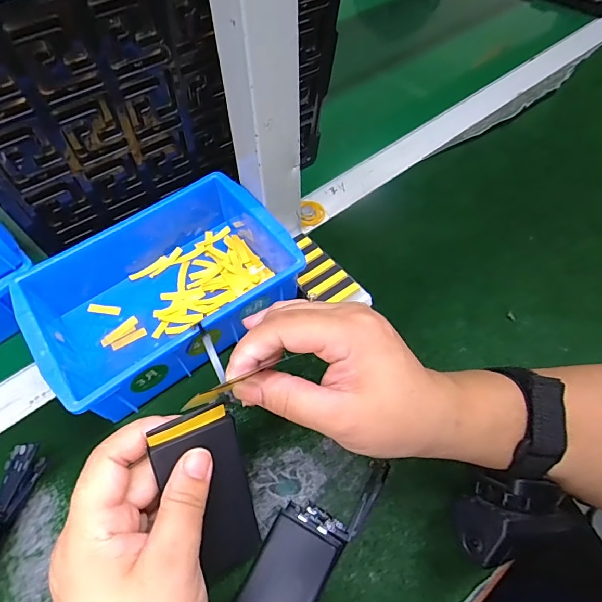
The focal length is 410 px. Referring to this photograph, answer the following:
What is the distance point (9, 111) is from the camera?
245mm

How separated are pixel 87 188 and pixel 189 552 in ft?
0.889

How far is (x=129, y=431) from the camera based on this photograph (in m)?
0.197

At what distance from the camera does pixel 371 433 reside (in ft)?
0.630

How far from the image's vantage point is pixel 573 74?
1.757ft

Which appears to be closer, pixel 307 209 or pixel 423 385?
pixel 423 385

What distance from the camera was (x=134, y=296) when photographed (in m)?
0.370

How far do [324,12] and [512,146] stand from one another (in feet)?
0.874

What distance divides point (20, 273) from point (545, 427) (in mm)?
374

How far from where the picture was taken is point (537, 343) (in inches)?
13.46

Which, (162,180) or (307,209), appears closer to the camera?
(162,180)

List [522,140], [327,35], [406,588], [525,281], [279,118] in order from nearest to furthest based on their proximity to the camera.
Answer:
[406,588], [279,118], [327,35], [525,281], [522,140]

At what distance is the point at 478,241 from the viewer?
0.400 meters

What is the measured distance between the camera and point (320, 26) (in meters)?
0.336

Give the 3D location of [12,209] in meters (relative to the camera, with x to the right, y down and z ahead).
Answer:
(-0.210, -0.066, 0.294)

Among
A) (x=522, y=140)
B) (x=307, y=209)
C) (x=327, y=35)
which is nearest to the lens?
(x=327, y=35)

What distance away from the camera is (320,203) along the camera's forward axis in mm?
437

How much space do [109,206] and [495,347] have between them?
347mm

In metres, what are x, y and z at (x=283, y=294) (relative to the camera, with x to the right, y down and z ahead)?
(-0.014, -0.006, 0.333)

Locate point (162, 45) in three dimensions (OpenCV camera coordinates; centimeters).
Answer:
(-9.3, -17.1, 27.0)

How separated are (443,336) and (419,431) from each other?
0.169m

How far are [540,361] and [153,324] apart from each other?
1.060 ft

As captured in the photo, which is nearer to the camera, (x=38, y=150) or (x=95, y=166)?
(x=38, y=150)
